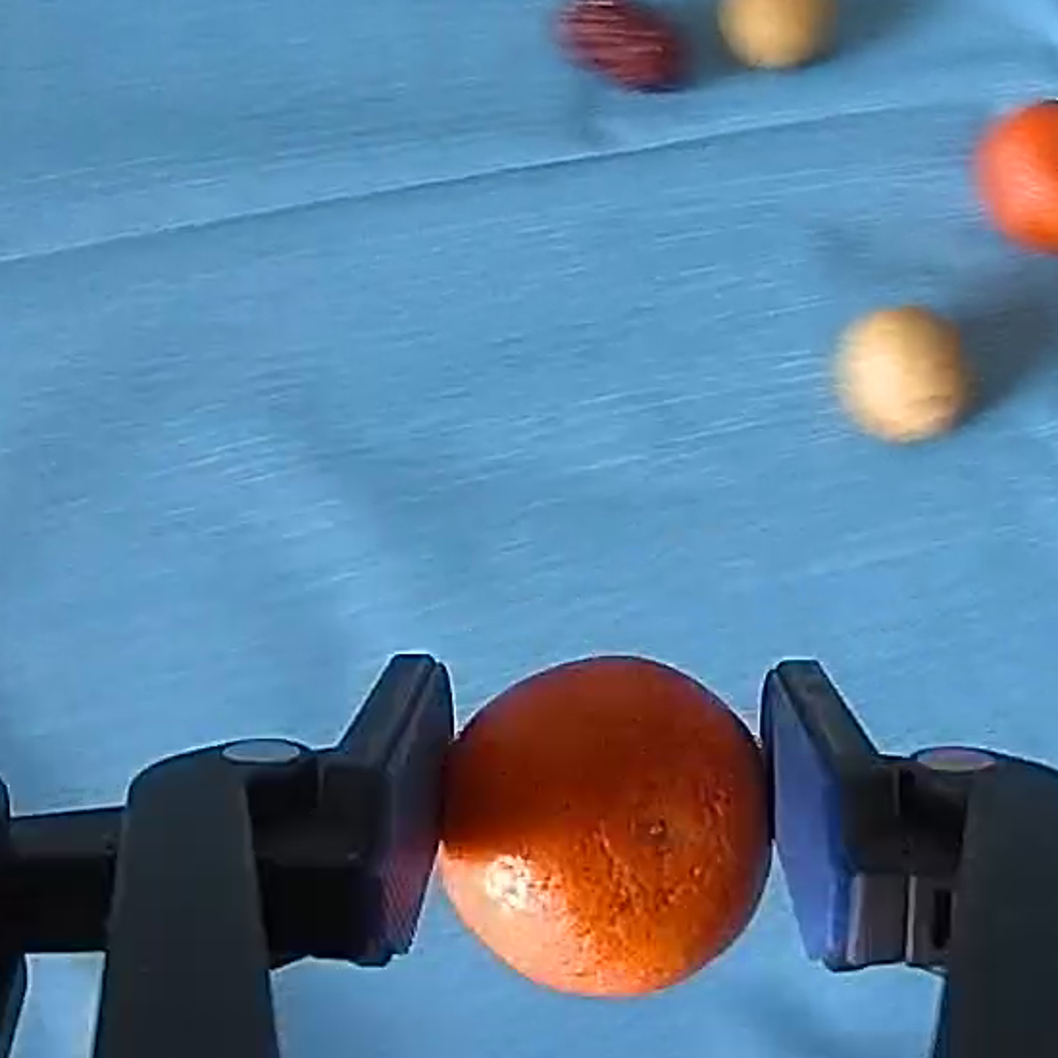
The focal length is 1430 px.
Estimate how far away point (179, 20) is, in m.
0.346
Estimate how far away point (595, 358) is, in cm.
29.7
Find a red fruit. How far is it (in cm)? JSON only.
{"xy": [618, 37], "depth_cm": 33.1}
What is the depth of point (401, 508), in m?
0.274
